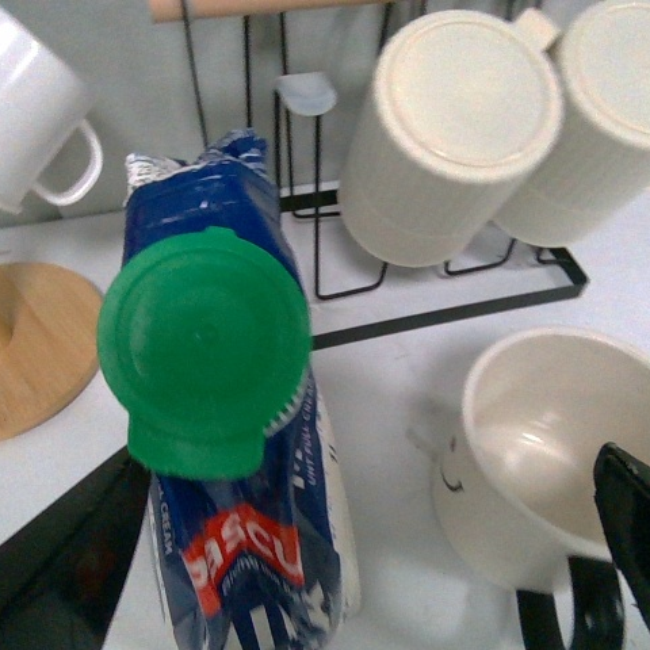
- I'm trying to aim at the milk located at (248, 522) — tell me the sideways and up/down shift. Measure in mm.
= 19 left, then 2 down
